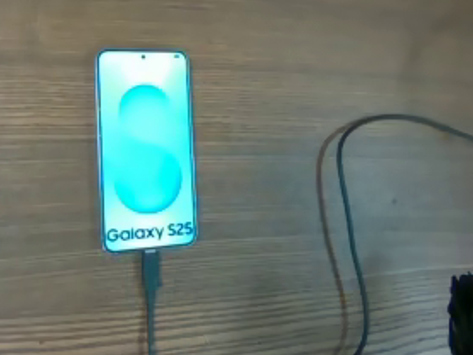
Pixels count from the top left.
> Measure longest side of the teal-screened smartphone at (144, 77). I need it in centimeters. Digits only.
14.4
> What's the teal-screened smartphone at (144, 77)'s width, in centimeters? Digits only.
7.1
